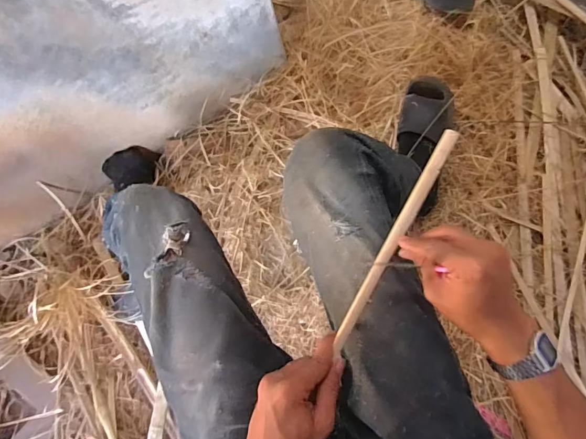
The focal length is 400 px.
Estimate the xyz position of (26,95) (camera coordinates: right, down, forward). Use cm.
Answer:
(-45.7, -21.8, 76.1)

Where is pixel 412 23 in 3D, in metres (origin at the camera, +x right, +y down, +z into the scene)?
(0.300, -0.485, 0.962)

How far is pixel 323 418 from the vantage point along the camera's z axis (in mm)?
385

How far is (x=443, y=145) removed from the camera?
0.421 m

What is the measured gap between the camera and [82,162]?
966mm

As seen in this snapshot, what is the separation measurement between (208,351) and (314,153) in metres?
0.266

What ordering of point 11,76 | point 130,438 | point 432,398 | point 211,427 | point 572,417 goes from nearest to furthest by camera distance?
point 572,417
point 432,398
point 211,427
point 11,76
point 130,438

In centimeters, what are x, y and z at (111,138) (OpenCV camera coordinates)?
(-39.0, -18.0, 93.5)

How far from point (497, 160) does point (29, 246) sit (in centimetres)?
114.9

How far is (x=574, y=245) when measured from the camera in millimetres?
784

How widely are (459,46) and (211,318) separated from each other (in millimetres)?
818

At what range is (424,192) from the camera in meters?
0.420

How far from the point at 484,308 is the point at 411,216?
0.119 m

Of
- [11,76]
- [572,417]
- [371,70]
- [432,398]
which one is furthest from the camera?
[371,70]

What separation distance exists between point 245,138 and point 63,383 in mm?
673

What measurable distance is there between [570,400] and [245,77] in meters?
0.863

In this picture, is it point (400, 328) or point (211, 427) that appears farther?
point (211, 427)

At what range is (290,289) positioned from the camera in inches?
35.20

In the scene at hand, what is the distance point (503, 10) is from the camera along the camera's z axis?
0.959m

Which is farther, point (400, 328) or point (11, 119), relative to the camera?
point (11, 119)

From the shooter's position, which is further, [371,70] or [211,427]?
[371,70]

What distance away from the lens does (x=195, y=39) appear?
812 mm

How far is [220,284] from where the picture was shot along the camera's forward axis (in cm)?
53.9
